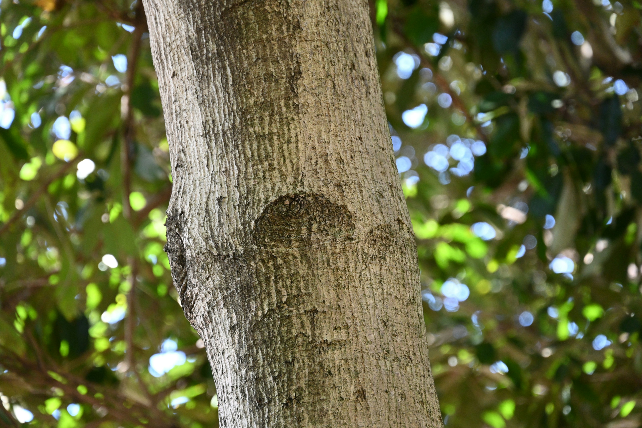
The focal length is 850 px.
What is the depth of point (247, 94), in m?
0.747
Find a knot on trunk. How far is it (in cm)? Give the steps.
Pixel: (301, 221)
Endpoints: (255, 226), (352, 216)
Size in the image = sqrt((352 - 255)**2 + (226 - 216)**2) = 98 px
True size ~ 8.5 cm
Distance from the camera = focal length * true size / size in the image = 850 * 8.5 / 98 = 73.7 cm
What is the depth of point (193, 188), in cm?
75.5
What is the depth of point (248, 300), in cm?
72.8
